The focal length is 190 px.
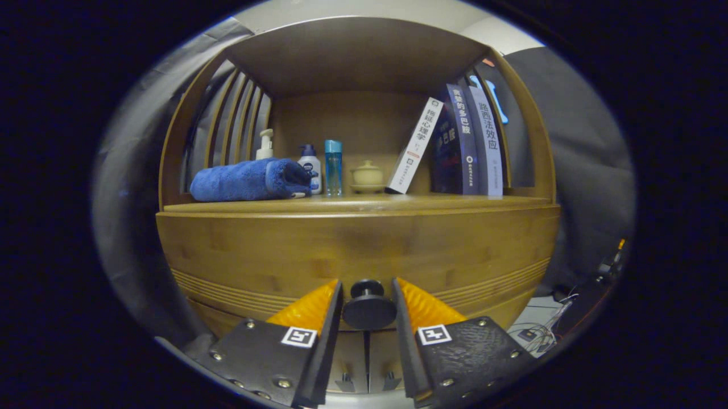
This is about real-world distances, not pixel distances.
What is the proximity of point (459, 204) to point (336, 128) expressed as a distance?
45.9cm

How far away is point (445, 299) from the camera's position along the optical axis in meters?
0.149

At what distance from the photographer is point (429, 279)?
0.144 metres

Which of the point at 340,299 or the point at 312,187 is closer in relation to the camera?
the point at 340,299

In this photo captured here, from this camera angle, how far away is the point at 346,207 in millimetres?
137

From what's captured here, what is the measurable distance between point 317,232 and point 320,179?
0.330 meters

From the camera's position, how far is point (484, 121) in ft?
0.804

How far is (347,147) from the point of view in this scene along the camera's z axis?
48.5cm

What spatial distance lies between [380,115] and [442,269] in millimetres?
512

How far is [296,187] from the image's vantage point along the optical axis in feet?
0.831

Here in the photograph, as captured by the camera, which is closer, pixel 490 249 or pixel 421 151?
pixel 490 249

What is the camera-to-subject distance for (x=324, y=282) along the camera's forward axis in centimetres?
13.8

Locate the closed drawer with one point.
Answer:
(364,295)

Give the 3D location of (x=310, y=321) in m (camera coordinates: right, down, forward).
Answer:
(-0.032, 0.069, 0.082)

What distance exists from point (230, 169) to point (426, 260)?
10.15 inches

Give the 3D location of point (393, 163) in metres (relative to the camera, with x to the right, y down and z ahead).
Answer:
(0.068, -0.155, 0.496)

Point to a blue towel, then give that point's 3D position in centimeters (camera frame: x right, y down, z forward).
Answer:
(250,180), at (-14.2, -4.4, 18.9)

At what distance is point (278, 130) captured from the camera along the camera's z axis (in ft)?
1.518

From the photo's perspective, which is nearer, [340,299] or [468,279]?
[340,299]
